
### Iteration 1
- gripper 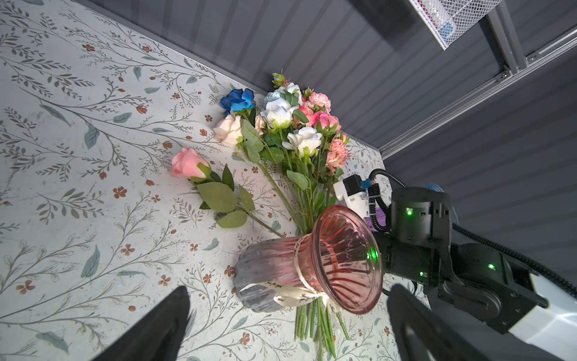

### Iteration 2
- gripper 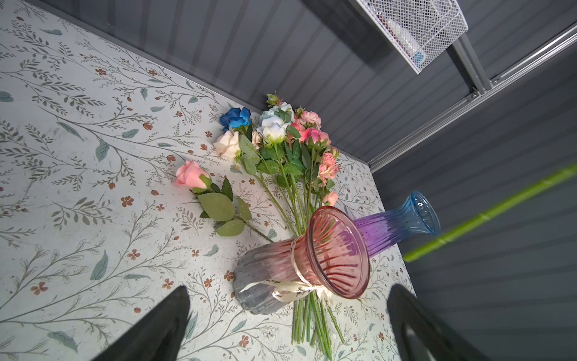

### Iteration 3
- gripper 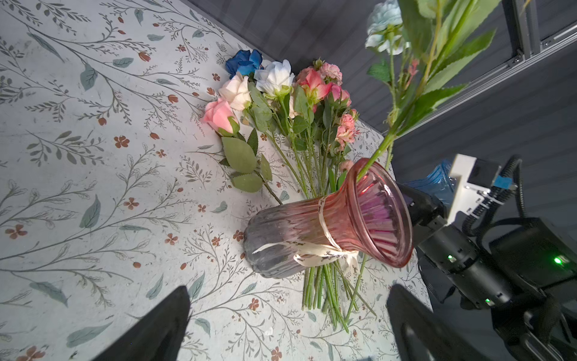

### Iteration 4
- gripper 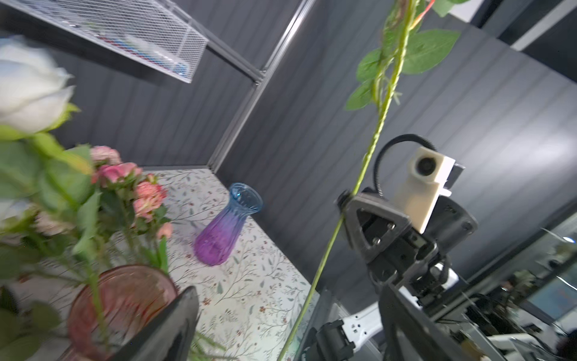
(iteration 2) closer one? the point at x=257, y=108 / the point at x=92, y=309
The point at x=92, y=309.
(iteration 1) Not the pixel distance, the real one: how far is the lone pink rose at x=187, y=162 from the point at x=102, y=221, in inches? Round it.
5 inches.
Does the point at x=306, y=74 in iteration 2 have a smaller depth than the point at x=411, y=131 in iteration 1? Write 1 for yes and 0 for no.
1
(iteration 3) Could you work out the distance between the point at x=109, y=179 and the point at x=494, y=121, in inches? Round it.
38 inches.
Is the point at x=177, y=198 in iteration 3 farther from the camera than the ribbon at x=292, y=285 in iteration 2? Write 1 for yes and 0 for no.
1
